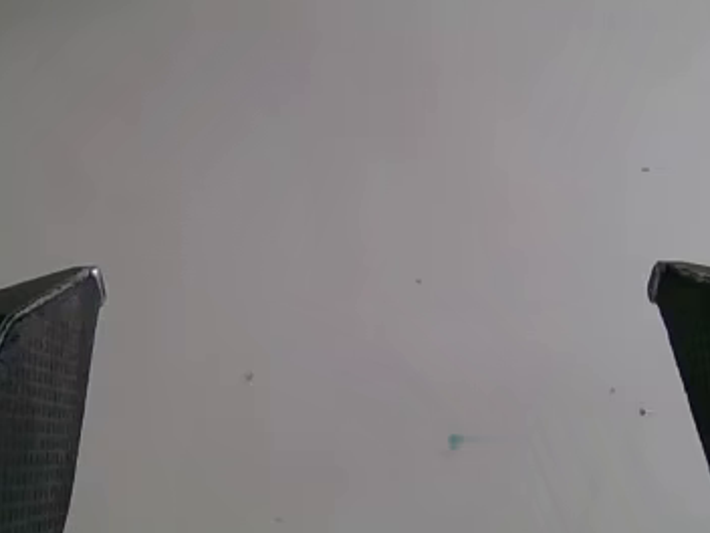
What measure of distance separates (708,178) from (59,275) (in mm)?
237

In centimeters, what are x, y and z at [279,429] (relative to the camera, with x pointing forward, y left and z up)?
(19.8, 1.9, -4.0)

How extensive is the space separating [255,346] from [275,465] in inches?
1.33

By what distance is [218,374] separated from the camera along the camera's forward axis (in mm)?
205

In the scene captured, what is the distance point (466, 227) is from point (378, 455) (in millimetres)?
80

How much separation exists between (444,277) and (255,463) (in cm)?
7.8

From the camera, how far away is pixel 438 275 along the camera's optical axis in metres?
0.233

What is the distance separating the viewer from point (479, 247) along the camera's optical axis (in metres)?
0.241

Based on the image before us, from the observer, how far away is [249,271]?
0.226 meters

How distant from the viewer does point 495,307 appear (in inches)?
8.98

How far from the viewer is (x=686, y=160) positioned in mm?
278

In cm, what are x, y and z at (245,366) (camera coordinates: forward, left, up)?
(20.8, 2.9, -2.6)

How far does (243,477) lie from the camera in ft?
0.622

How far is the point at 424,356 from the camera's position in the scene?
216mm

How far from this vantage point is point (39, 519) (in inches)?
3.05

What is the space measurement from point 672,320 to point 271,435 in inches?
4.51

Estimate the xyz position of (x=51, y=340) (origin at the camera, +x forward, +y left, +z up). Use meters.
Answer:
(0.082, 0.032, -0.008)
